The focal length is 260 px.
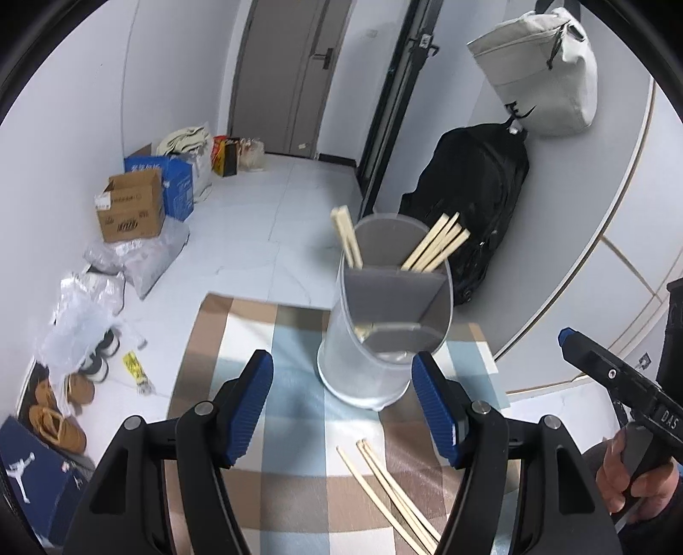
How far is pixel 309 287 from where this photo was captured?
1.002 meters

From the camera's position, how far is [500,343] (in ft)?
1.491

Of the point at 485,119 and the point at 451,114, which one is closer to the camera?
the point at 485,119

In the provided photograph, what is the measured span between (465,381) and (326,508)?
0.815 ft

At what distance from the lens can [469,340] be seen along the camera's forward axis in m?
0.388

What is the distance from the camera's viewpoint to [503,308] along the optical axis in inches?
18.13

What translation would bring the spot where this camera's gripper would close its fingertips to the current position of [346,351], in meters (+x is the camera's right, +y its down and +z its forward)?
(0.005, 0.016, 0.086)

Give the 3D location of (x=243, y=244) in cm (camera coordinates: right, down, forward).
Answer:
(-43.0, -20.6, 109.6)

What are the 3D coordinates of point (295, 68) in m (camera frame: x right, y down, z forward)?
(-0.379, -1.859, 1.590)

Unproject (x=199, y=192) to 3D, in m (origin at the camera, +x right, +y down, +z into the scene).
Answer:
(-0.793, -0.555, 1.255)

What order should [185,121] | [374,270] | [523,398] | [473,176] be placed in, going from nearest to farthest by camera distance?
[374,270], [473,176], [523,398], [185,121]

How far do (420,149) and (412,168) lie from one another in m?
0.094

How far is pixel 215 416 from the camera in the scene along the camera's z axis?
6.9 cm

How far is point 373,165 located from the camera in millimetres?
1863

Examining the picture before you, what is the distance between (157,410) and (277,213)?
43.90 inches

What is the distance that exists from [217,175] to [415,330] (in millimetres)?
1834

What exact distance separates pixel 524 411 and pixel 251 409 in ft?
3.508

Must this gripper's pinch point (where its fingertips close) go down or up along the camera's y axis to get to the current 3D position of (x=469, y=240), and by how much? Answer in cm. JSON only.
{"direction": "up", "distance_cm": 12.8}

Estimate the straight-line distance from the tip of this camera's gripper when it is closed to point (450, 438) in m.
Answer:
0.074

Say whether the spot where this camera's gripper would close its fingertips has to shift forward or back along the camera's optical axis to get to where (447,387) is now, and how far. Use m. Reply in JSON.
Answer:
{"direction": "back", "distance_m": 0.046}

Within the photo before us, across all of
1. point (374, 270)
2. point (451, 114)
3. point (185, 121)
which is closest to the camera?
point (374, 270)

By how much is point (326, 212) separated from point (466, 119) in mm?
986

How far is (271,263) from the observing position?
1.050m

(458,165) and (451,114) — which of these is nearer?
(458,165)

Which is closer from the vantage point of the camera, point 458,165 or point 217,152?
point 458,165

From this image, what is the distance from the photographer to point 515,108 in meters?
0.279

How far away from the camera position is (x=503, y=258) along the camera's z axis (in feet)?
1.540
